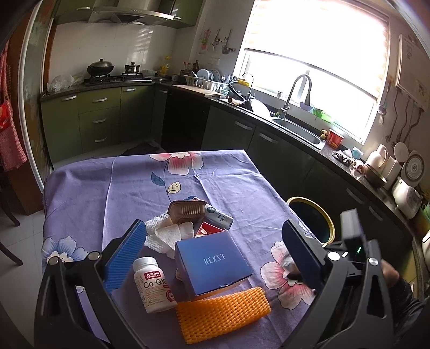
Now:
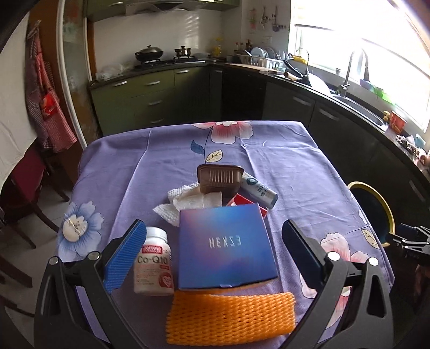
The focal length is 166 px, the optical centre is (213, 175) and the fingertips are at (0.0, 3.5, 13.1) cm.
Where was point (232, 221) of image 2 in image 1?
[214, 245]
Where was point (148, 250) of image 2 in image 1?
[150, 276]
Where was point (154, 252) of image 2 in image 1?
[155, 276]
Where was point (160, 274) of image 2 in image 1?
[165, 292]
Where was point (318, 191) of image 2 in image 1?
[263, 211]
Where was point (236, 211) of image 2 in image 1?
[215, 237]
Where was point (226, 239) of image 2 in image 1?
[215, 257]
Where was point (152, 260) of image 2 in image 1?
[156, 282]
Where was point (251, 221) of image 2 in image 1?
[226, 243]
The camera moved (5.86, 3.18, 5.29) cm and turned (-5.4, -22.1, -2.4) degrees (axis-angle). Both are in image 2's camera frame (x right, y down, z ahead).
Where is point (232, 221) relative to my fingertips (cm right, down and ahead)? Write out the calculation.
In image 1: (214, 245)
Lens distortion: small
Corrected for the turn = (214, 245) rotated by (5.4, 22.1, 2.4) degrees = (277, 233)
Disparity in x = 277 - 232 = 45 px
Pixels from centre = 277 - 213 = 64 px
Depth = (focal length * move right - pixels from centre * move ahead) / disparity = (166 * 5.86 - 64 * 5.29) / 45 = (972.76 - 338.56) / 45 = 634.2 / 45 = 14.1 cm
Right of the camera = (x - centre x) * depth / focal length = (232 - 213) * 14.1 / 166 = 1.6 cm
Down from the camera = (y - centre y) * depth / focal length = (221 - 175) * 14.1 / 166 = 3.9 cm
Offset = (right, down, depth) - fingertips = (1.6, 3.9, 14.1) - (0.0, 3.5, 13.1) = (1.6, 0.4, 1.0) cm
Between the fingers? maybe
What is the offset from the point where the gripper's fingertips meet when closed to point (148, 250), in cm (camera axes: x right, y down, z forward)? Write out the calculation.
In image 1: (150, 276)
Lens distortion: too large to triangulate
Depth by eye: about 15.9 cm
Right of the camera: about -7.2 cm
Down from the camera: about 8.2 cm
Offset = (right, down, depth) - fingertips = (-7.2, 8.2, 15.9) - (0.0, 3.5, 13.1) = (-7.2, 4.7, 2.8) cm
Between the fingers? no
